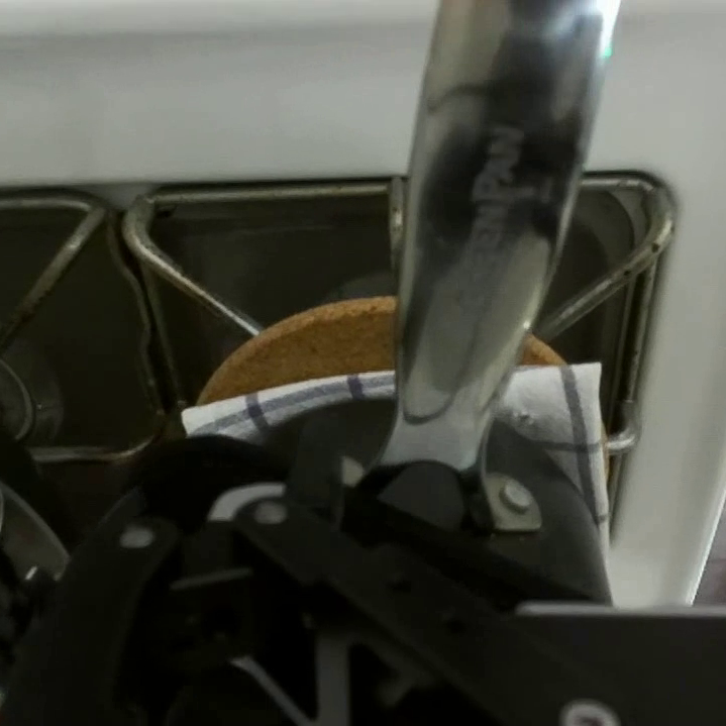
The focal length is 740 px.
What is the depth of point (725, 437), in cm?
34.2
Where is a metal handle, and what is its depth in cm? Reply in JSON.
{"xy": [518, 47], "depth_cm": 10.8}
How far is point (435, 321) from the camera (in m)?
0.140
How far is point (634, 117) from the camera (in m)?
0.265
